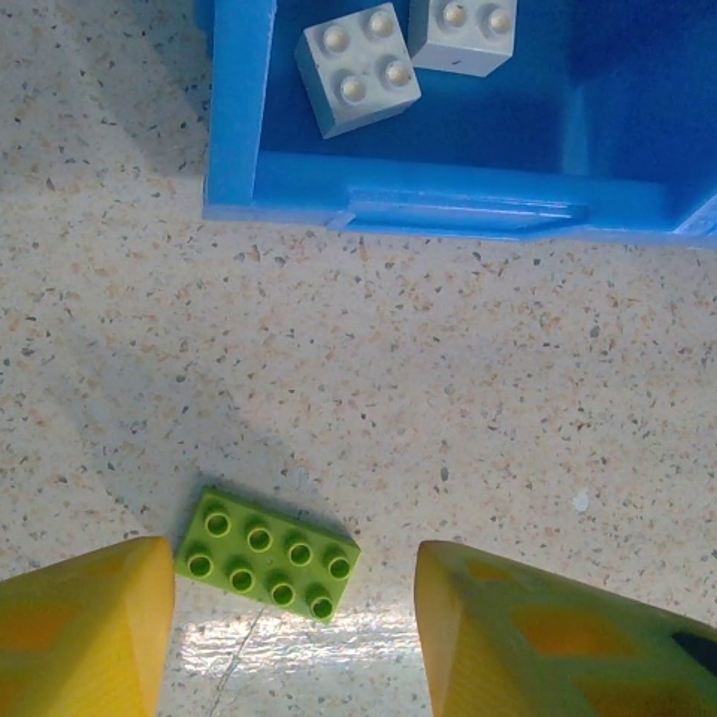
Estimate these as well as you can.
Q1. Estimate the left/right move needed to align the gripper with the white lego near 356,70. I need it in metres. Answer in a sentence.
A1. Lining my fingers up with the white lego near 356,70 takes a sideways move of 0.019 metres to the right.

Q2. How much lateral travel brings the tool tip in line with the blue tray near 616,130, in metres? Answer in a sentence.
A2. The lateral offset of the blue tray near 616,130 from the gripper fingertips is 0.105 metres to the right.

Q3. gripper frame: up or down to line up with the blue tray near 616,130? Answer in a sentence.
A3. In the end effector's frame, the vertical direction toward the blue tray near 616,130 is up.

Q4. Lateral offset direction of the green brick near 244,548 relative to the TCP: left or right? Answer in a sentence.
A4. With the gripper as reference, the green brick near 244,548 sits to the left.

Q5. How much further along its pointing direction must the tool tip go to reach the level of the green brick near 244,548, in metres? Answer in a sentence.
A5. Depth-wise, along the approach, the green brick near 244,548 lies in front of the fingers by 0.087 metres.

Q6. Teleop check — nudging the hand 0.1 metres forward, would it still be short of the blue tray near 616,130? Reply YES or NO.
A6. YES

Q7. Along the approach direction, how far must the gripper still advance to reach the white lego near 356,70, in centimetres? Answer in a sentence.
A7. For the fingertips to be even with the white lego near 356,70, the arm must advance 14.2 centimetres.

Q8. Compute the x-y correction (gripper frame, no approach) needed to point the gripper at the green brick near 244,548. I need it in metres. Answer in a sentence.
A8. The alignment correction needed for the green brick near 244,548 in the gripper's frame is 0.018 metres to the left and 0.083 metres down.

